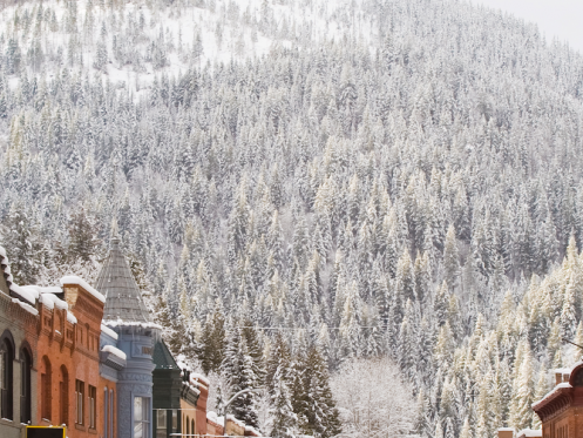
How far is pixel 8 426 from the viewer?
42675mm

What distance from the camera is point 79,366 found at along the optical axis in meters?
53.0

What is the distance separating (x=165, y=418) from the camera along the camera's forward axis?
71.8 metres

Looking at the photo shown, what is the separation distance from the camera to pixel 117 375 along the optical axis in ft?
205

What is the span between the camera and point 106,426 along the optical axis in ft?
195

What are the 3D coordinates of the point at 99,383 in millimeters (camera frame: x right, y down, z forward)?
(-7738, 6604, 57271)

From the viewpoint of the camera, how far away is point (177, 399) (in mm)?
72414

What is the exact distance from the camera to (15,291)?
144ft

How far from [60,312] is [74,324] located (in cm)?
219

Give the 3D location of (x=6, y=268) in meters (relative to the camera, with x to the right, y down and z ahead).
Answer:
(-8.56, 1.48, 42.83)

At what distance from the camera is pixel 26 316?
44.9 metres

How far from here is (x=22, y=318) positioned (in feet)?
147

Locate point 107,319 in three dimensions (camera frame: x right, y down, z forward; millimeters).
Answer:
(-8753, 4794, 67753)
